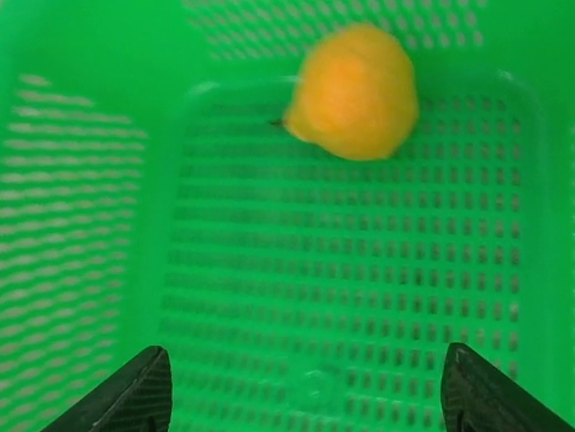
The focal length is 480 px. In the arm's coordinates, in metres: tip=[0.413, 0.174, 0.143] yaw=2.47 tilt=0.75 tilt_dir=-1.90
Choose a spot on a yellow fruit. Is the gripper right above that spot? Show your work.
Yellow fruit: at (353, 108)
Going straight down, the gripper lands at: (391, 340)
Error right in the image ~ -0.005 m
Error up in the image ~ 0.090 m
Image right, in the arm's axes = (cos(yaw), sin(yaw)) = (cos(2.47), sin(2.47)) = (-0.783, 0.622)
Image up, in the arm's axes = (-sin(yaw), cos(yaw)) = (-0.622, -0.783)
Move = error right * image right + error up * image up = -0.005 * (-0.783, 0.622) + 0.090 * (-0.622, -0.783) = (-0.052, -0.074) m
Goal = tip + move = (0.413, 0.174) + (-0.052, -0.074) = (0.361, 0.100) m
Distance to move = sqrt((-0.052)**2 + (-0.074)**2) = 0.090 m
Lined up (within 0.02 m)? 0.090 >= 0.02, so no
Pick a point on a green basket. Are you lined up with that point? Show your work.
Green basket: at (127, 206)
Going straight down, the gripper lands at: (391, 340)
Error right in the image ~ -0.129 m
Error up in the image ~ 0.065 m
Image right, in the arm's axes = (cos(yaw), sin(yaw)) = (cos(2.47), sin(2.47)) = (-0.783, 0.622)
Image up, in the arm's axes = (-sin(yaw), cos(yaw)) = (-0.622, -0.783)
Move = error right * image right + error up * image up = -0.129 * (-0.783, 0.622) + 0.065 * (-0.622, -0.783) = (0.061, -0.131) m
Goal = tip + move = (0.413, 0.174) + (0.061, -0.131) = (0.474, 0.043) m
Distance to move = sqrt(0.061**2 + (-0.131)**2) = 0.145 m
Lined up (within 0.02 m)? 0.145 >= 0.02, so no
